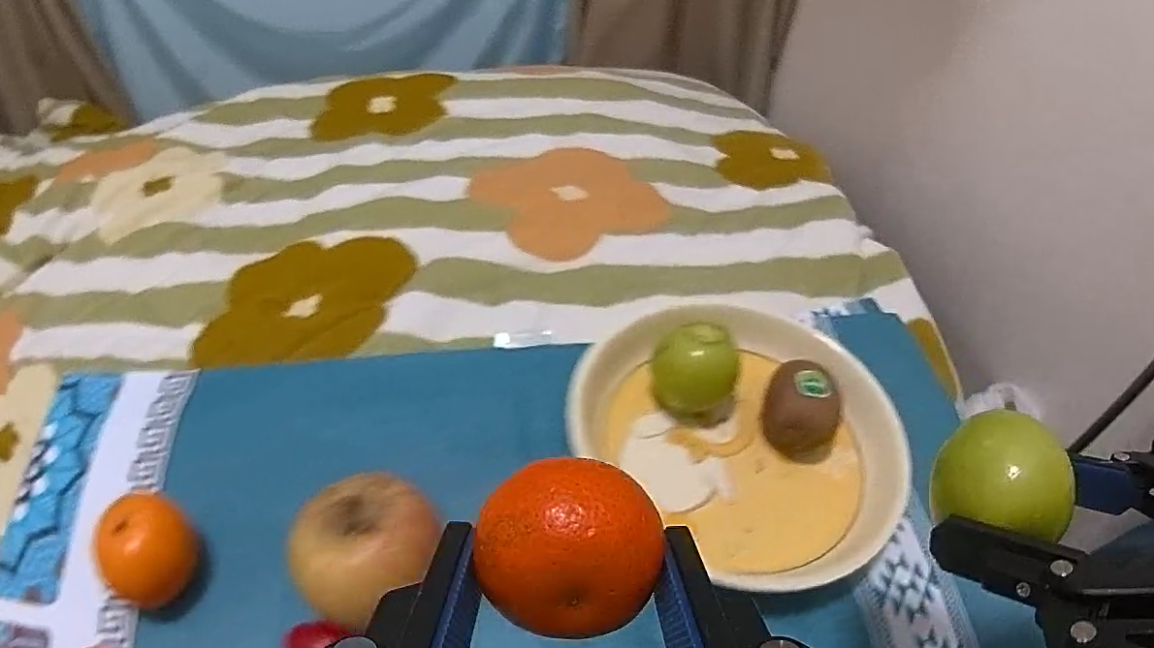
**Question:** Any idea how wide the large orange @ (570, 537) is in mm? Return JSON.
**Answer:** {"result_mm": 36}

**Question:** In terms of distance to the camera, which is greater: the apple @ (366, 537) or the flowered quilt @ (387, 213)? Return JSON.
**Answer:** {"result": "flowered quilt"}

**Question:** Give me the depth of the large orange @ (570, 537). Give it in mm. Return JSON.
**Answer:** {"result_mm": 102}

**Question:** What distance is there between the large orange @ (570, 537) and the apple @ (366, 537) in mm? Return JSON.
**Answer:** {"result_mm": 155}

